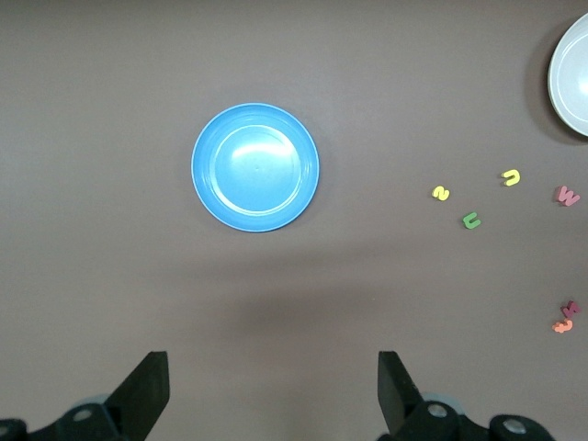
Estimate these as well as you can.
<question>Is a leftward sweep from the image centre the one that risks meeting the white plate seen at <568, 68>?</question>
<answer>no</answer>
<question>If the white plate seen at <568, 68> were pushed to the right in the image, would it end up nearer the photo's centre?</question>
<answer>no</answer>
